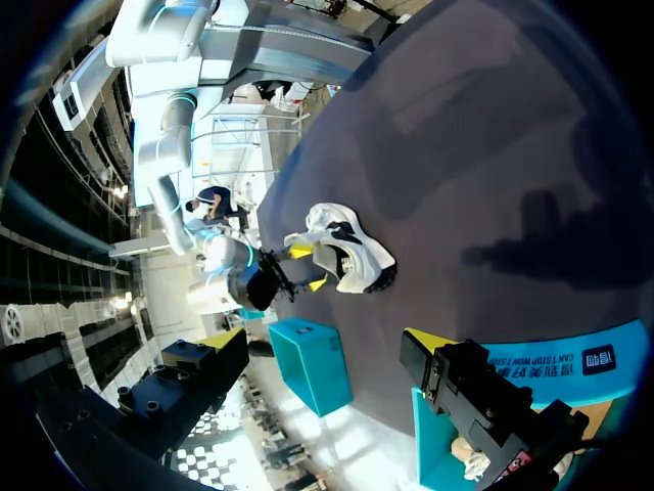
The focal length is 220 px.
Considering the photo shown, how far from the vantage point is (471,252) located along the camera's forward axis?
28.0cm

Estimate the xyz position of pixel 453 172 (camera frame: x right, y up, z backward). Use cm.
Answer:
(20.2, 12.3, -28.4)

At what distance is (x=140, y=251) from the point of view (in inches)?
185.83

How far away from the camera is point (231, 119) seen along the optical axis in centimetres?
288.1

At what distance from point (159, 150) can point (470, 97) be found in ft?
2.40

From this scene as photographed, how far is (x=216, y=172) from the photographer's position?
385.0 centimetres

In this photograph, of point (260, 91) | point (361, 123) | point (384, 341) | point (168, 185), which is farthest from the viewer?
point (260, 91)

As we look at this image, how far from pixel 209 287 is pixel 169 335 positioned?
23.274 feet

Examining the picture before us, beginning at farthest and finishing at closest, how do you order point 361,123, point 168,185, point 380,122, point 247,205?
point 247,205, point 168,185, point 361,123, point 380,122

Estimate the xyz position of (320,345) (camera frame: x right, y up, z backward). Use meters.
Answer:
(-0.016, -0.289, -0.615)

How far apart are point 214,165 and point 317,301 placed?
4.06 metres

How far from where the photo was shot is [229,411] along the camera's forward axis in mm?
5822

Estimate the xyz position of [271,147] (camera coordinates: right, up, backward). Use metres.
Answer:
(-0.842, 1.590, -3.020)

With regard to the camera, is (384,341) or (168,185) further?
(168,185)

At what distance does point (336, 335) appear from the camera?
648 mm

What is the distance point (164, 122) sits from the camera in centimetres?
45.4

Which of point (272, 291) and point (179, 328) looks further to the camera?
point (179, 328)

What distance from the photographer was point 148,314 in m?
4.88

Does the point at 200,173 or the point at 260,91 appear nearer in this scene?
the point at 260,91

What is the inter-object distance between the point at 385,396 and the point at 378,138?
25.37 inches

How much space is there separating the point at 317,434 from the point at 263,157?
17.795 feet

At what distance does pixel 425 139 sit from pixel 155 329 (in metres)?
7.74

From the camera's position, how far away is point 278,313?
118.4 cm
